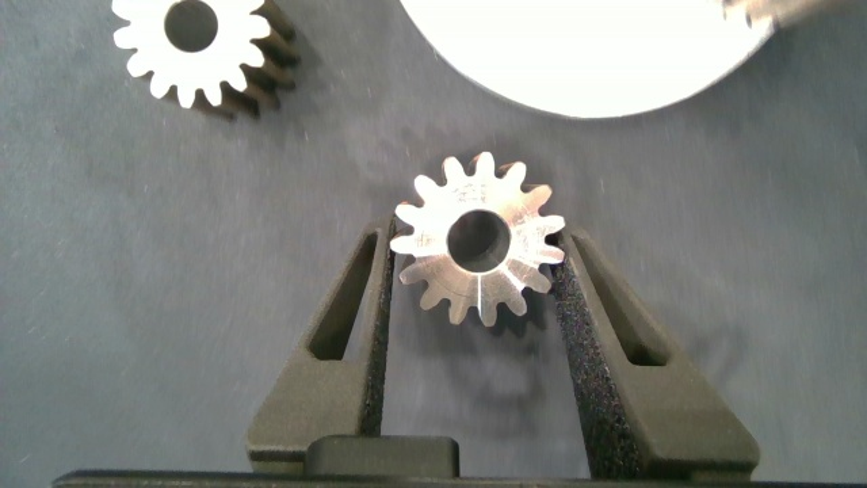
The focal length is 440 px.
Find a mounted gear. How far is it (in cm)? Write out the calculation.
Position in the image: (480, 263)
Edges: (472, 305), (484, 154)
Apparent size = sqrt((484 - 472)**2 + (305 - 154)**2) = 151 px
Real size ~ 3.9 cm
Depth = focal length * real size / apparent size = 440 * 3.9 / 151 = 11.4 cm
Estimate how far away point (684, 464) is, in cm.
6.3
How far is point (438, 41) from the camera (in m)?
0.136
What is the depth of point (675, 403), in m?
0.070
